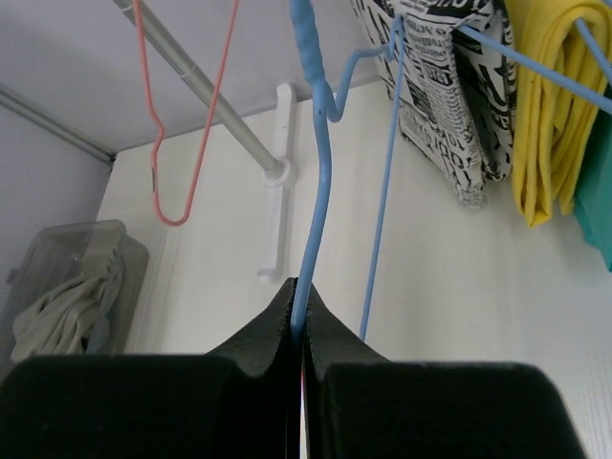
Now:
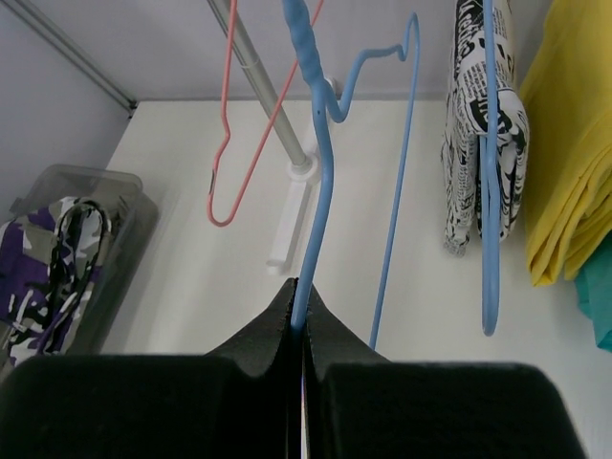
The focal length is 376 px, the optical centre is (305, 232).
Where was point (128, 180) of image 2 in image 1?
[111, 225]
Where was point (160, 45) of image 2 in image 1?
[120, 91]
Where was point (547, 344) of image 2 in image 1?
[565, 288]
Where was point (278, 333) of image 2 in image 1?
on the gripper
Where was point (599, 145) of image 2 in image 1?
[537, 38]
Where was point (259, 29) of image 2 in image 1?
[206, 50]
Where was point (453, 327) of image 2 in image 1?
[461, 294]
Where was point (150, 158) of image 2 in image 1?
[134, 202]
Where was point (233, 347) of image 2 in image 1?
on the gripper
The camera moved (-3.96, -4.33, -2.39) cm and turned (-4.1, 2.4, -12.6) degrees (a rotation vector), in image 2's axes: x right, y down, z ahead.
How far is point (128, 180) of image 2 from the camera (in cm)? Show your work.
In image 1: (111, 225)
Lens distortion: small
Corrected for the turn = (111, 225) rotated by (4.1, -2.4, 12.6) degrees = (98, 152)
Shift in x = 98 - 128 = -30 px
Pixels from centre = 98 - 305 = -207 px
Depth = (focal length * move right - pixels from centre * move ahead) / shift = (376 * (-3.96) - (-207) * (-2.39)) / (-30) = (-1488.96 - 494.73) / (-30) = -1983.69 / (-30) = 66.1 cm
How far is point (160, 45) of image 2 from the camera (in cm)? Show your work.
In image 1: (120, 91)
Lens distortion: small
Corrected for the turn = (120, 91) rotated by (4.1, -2.4, 12.6) degrees = (134, 15)
Shift in y = 15 - 45 = -30 px
Pixels from centre = 15 - 232 = -217 px
Depth = (focal length * move down - pixels from centre * move ahead) / shift = (376 * (-4.33) - (-217) * (-2.39)) / (-30) = (-1628.08 - 518.63) / (-30) = -2146.71 / (-30) = 71.6 cm
